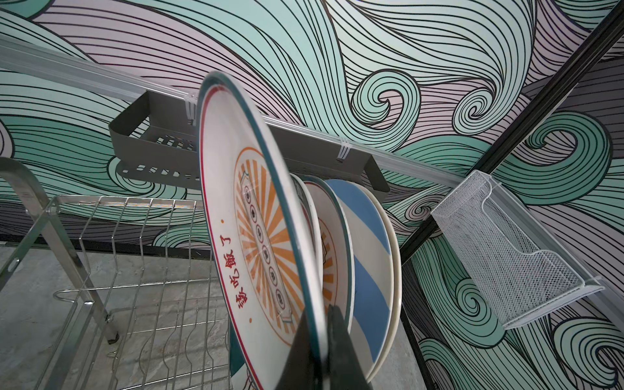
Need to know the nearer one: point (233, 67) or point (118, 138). point (118, 138)
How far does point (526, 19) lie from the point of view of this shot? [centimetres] 37.9 centimeters
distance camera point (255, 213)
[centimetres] 15.4 centimeters
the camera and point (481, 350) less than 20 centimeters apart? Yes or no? no
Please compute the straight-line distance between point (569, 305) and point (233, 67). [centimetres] 71.5 centimeters
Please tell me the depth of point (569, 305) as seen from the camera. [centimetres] 40.1 centimeters
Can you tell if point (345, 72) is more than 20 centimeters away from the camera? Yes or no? yes
